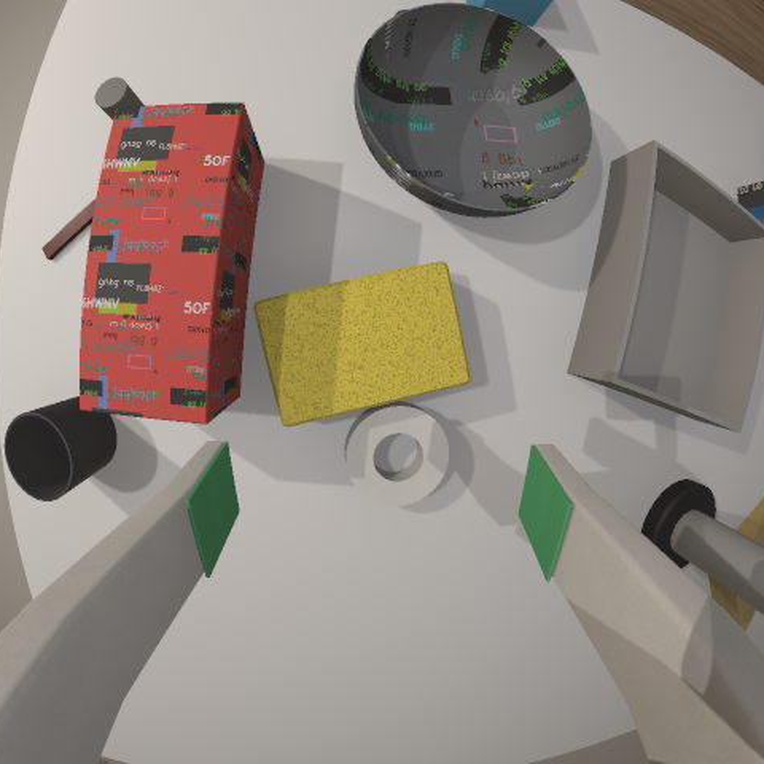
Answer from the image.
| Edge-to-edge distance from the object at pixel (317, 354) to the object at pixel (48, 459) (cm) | 12.4 centimeters |
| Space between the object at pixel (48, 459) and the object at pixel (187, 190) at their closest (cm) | 3.4 centimeters |
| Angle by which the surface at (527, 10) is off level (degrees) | 90 deg |
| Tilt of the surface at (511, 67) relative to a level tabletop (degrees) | 60 deg |
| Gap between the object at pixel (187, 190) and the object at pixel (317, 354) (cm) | 1.0 centimeters |
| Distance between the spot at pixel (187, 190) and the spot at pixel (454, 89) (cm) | 20.5 centimeters |
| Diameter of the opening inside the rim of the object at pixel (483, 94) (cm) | 14.5 centimeters |
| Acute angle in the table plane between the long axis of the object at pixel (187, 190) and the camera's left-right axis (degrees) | 84 deg |
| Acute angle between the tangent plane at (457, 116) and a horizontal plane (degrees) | 0 deg |
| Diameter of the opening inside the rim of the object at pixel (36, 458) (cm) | 5.2 centimeters |
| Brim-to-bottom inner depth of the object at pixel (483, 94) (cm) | 5.8 centimeters |
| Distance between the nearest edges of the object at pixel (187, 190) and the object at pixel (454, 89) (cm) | 5.8 centimeters |
